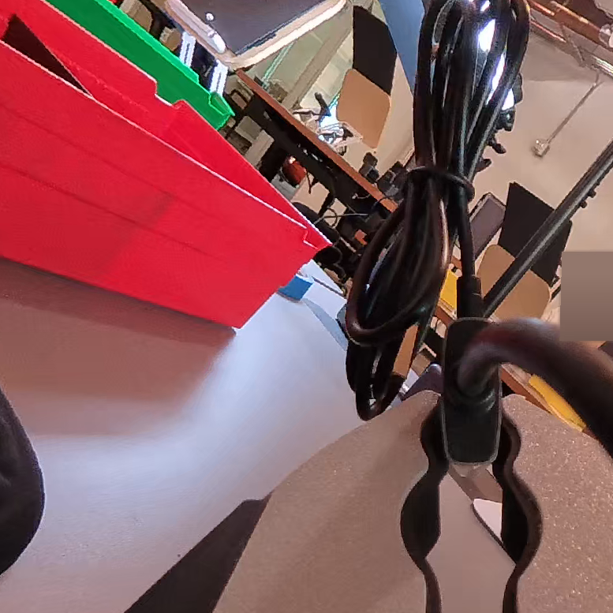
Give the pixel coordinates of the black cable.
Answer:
[439,190]

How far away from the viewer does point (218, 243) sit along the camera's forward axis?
18.76 inches

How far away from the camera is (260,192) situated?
1.928 feet

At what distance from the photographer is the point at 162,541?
26.7 cm

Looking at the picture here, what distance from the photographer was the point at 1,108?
1.152ft
